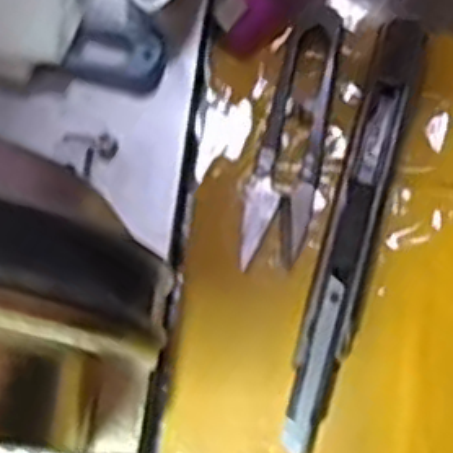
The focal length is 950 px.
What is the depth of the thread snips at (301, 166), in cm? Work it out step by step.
Edges: (329, 7), (282, 265)
Physical span ≈ 9.4 cm
Span in the image = √((329 − 282)² + (265 − 7)²) = 262 px
Depth = focal length × physical span ÷ span in the image = 950 × 9.4 ÷ 262 = 34.1 cm
